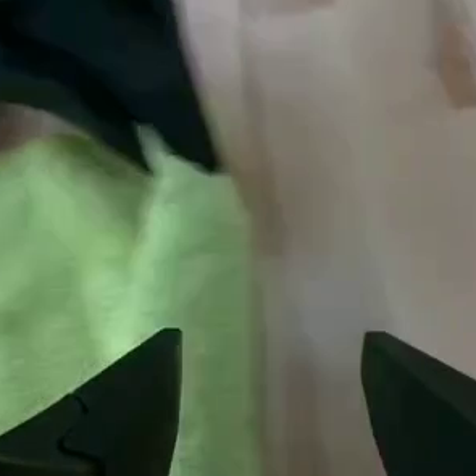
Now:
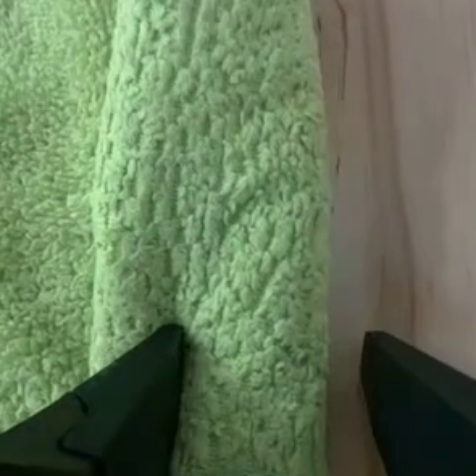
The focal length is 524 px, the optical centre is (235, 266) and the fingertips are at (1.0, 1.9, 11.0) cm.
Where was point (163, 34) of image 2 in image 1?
[165, 263]
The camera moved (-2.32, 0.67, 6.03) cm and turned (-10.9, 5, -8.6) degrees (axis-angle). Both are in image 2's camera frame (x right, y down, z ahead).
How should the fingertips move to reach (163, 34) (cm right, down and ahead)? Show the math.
In image 1: (165, 263)
Lens distortion: small
Corrected for the turn = (165, 263) rotated by (10.9, -5, 8.6) degrees = (125, 147)
Shift in y = 147 - 34 = 113 px
Pixels from centre = 147 - 266 = -119 px
Depth = (focal length * move down - pixels from centre * move ahead) / shift = (524 * 0.67 - (-119) * 6.03) / 113 = (351.08 - (-717.57)) / 113 = 1068.65 / 113 = 9.5 cm
Right of the camera = (x - centre x) * depth / focal length = (163 - 235) * 9.5 / 524 = -1.3 cm
Down from the camera = (y - centre y) * depth / focal length = (34 - 266) * 9.5 / 524 = -4.2 cm
Offset = (right, down, depth) - fingertips = (-1.3, -4.2, 9.5) - (1.0, 1.9, 11.0) = (-2.3, -6.1, -1.5) cm
Between the fingers? no
